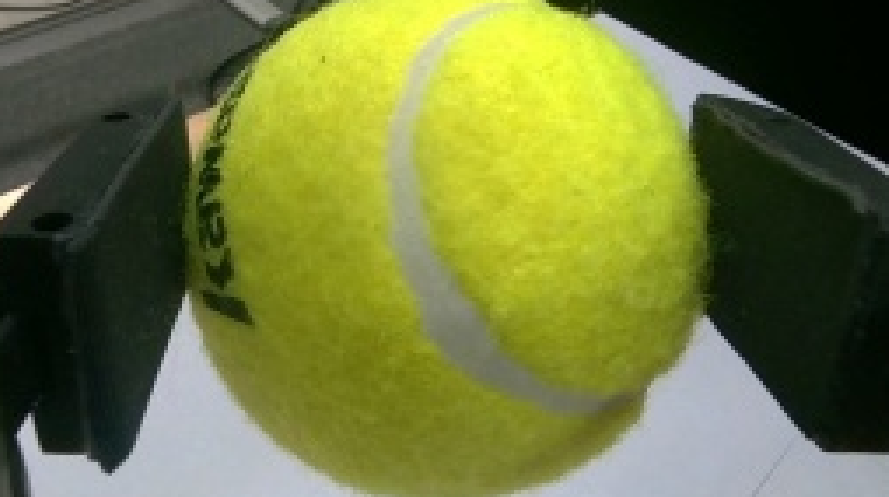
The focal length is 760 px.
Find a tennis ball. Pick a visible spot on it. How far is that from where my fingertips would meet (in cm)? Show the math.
Where the fingertips would meet: pixel (421, 180), depth ≈ 10.8 cm
Tennis ball: pixel (446, 204), depth ≈ 8.2 cm
Forward = object depth - fingertip depth = 8.2 - 10.8 = -2.6 cm
Right of the fingertips ≈ 0.2 cm
Down from the fingertips ≈ 0.4 cm
Distance = sqrt(forward^2 + right^2 + down^2) = sqrt((-2.6)^2 + 0.2^2 + 0.4^2) = 2.6 cm
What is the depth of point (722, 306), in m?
0.100
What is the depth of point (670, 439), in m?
0.357
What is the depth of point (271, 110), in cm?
9.2
